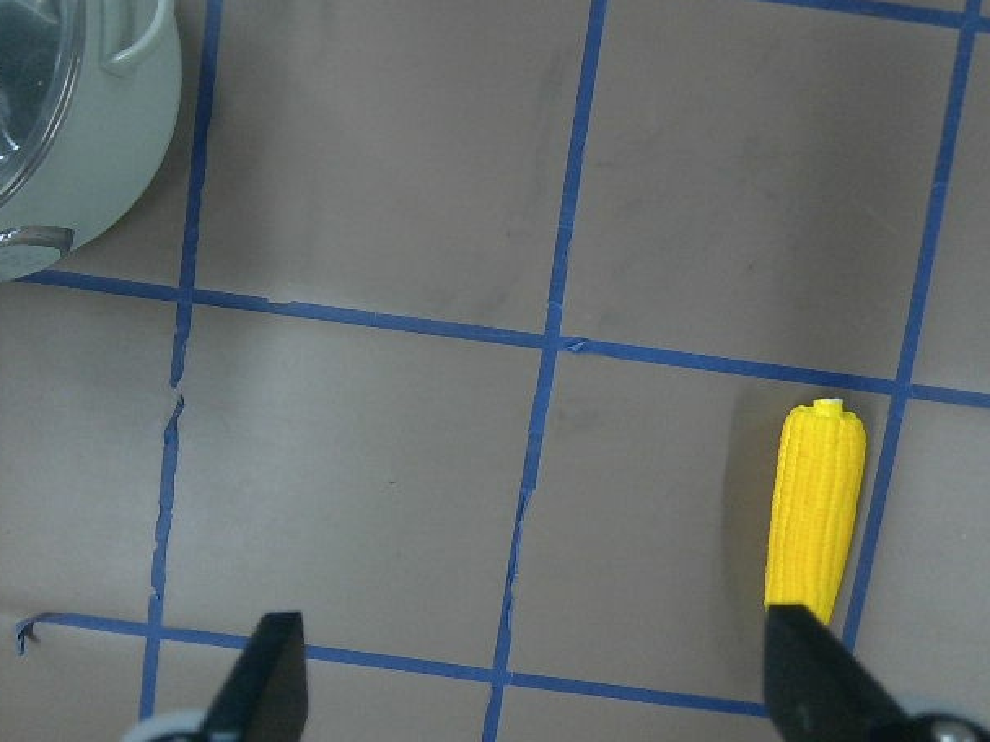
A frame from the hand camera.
(1) The lid: left or right of the hand?
A: left B: right
Solution: A: left
(2) How far should you strafe to line up with the corn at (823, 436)?
A: left: 199 millimeters B: right: 199 millimeters
Solution: B: right: 199 millimeters
(3) How far must I push the gripper forward so the fingertips line up with the lid?
A: 279 millimeters B: 433 millimeters
Solution: A: 279 millimeters
(4) how far forward along the gripper's axis is the corn relative to the finger tips
A: 303 millimeters B: 630 millimeters
Solution: A: 303 millimeters
